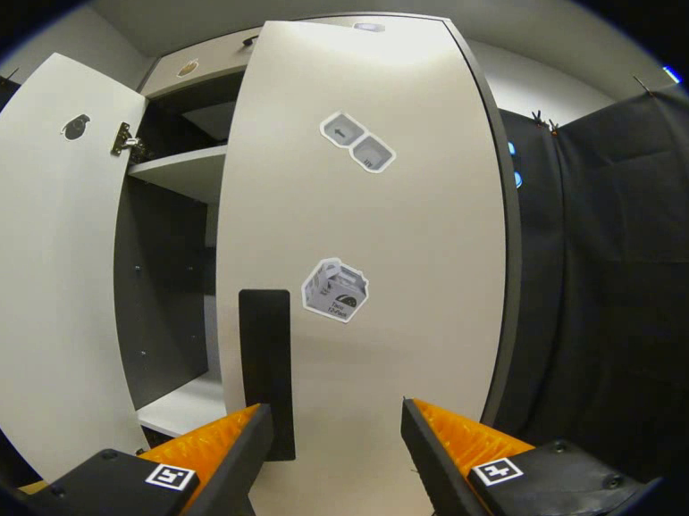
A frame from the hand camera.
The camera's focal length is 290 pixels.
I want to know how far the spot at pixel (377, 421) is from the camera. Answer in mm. Its depth is about 244 mm.
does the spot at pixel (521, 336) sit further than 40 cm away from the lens Yes
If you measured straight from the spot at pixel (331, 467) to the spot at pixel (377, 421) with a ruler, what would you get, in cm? Straight line: 9.3 cm.
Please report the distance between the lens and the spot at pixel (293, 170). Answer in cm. The camera is 25.4 cm from the spot at pixel (293, 170).
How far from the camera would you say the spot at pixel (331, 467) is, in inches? 9.5 in, roughly.
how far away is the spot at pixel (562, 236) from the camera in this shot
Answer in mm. Maybe 831 mm.
